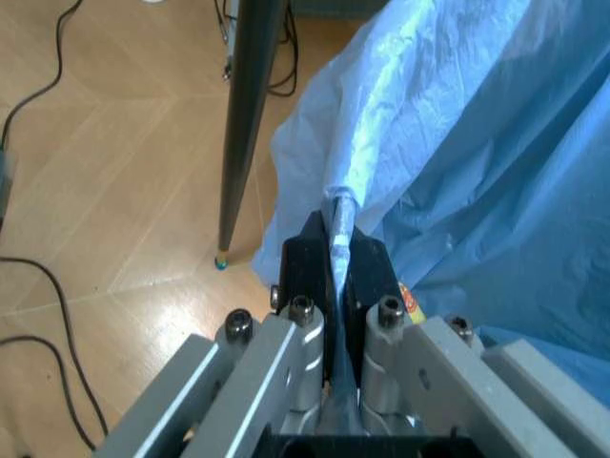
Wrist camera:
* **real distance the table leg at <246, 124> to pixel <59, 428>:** 0.658m
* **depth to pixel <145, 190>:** 0.800m
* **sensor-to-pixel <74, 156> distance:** 0.774m
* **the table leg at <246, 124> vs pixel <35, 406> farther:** pixel <35, 406>
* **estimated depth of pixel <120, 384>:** 0.694m
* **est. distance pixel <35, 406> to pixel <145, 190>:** 0.418m
